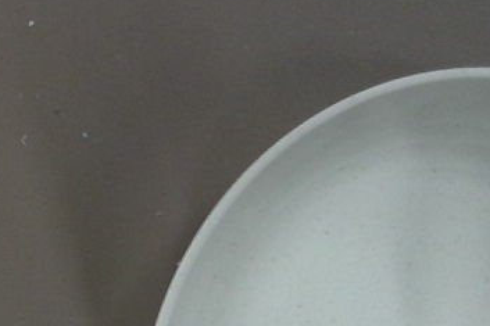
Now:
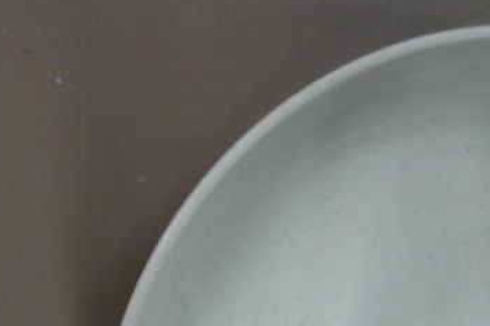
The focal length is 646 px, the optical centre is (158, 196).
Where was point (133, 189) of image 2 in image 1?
[153, 222]
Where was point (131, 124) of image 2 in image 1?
[147, 167]
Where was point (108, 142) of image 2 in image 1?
[130, 183]
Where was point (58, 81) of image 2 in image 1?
[85, 135]
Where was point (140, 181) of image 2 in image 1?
[158, 214]
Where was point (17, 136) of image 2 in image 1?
[53, 183]
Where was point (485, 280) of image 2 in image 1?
[459, 283]
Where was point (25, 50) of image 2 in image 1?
[56, 111]
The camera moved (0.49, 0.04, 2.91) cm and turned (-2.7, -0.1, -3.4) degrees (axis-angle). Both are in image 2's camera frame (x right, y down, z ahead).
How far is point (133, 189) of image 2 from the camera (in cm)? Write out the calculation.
Same point in image 1: (153, 222)
Lens distortion: small
With the camera's turn undone = (153, 222) rotated by (2.7, 0.1, 3.4) degrees = (154, 191)
Shift in x = 154 - 133 = 21 px
Pixels from centre = 154 - 158 = -4 px
Depth = (focal length * move right - pixels from centre * move ahead) / shift = (646 * 0.49 - (-4) * 2.91) / 21 = (316.54 - (-11.64)) / 21 = 328.18 / 21 = 15.6 cm
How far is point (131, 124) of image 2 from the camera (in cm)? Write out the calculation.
Same point in image 1: (147, 167)
Lens distortion: small
With the camera's turn undone = (147, 167) rotated by (2.7, 0.1, 3.4) degrees = (151, 136)
Shift in x = 151 - 131 = 20 px
Pixels from centre = 151 - 158 = -7 px
Depth = (focal length * move right - pixels from centre * move ahead) / shift = (646 * 0.49 - (-7) * 2.91) / 20 = (316.54 - (-20.37)) / 20 = 336.91 / 20 = 16.8 cm
